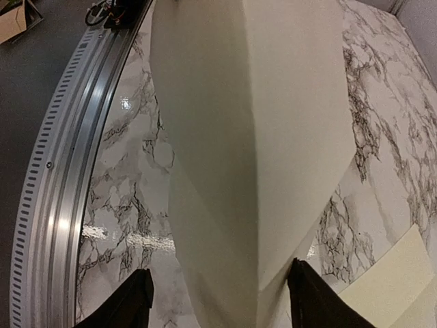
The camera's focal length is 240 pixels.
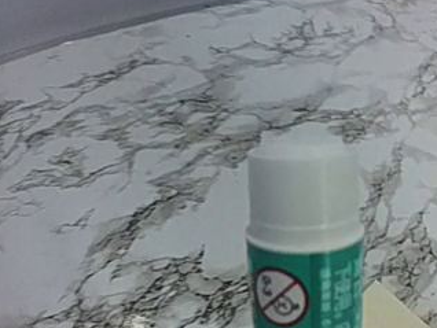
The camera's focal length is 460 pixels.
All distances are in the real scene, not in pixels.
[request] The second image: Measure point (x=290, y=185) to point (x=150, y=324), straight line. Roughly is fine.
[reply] 10 inches
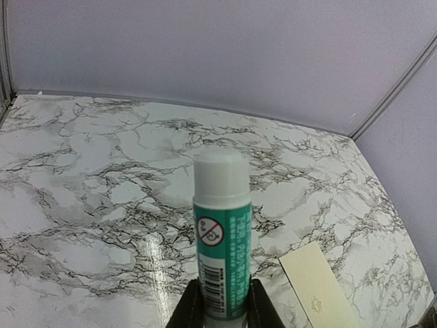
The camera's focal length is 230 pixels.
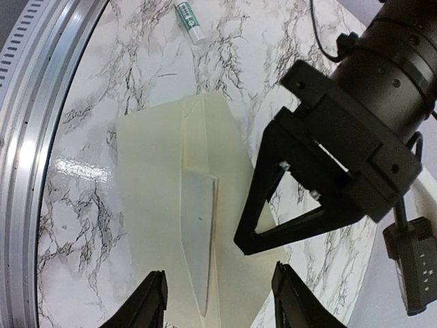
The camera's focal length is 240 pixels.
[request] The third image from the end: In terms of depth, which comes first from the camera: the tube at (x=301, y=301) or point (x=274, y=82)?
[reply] the tube at (x=301, y=301)
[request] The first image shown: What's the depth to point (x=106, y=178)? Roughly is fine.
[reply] 11 inches
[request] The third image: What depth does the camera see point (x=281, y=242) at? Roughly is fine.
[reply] 16 inches
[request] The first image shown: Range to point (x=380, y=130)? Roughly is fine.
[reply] 13 inches
